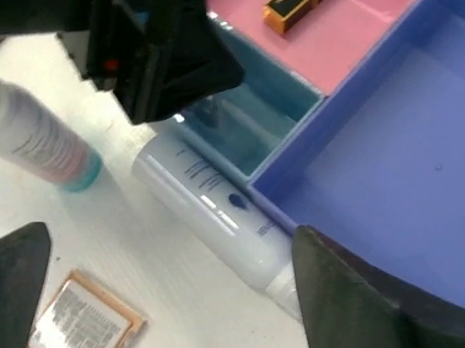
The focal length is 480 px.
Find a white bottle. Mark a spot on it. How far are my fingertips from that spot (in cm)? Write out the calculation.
Where the fingertips would meet: at (168, 236), depth ≈ 14.9 cm
White bottle: at (9, 123), depth ≈ 27.4 cm
Forward = object depth - fingertip depth = 27.4 - 14.9 = 12.5 cm
Right of the fingertips ≈ -9.6 cm
Down from the fingertips ≈ -4.8 cm
Distance = √(forward² + right² + down²) = √(12.5² + (-9.6)² + (-4.8)²) = 16.5 cm
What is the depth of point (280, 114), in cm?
37.5
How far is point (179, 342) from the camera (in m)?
0.35
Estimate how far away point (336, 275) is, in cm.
10.8
